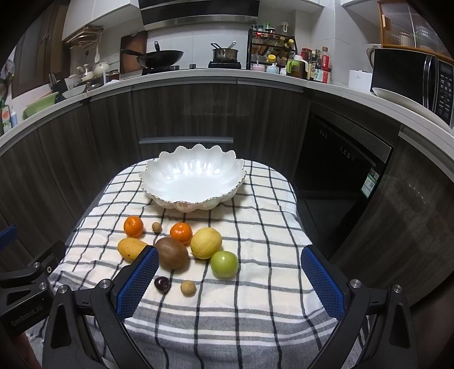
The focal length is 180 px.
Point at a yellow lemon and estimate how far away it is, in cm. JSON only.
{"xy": [207, 240], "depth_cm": 29.6}
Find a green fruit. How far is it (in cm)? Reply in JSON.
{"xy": [224, 262], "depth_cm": 27.0}
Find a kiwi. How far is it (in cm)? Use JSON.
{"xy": [174, 257], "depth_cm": 27.0}
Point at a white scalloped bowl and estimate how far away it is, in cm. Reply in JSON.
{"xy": [186, 180], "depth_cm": 51.9}
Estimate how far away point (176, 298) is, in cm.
24.7
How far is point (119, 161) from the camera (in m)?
1.03
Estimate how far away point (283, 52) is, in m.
0.92
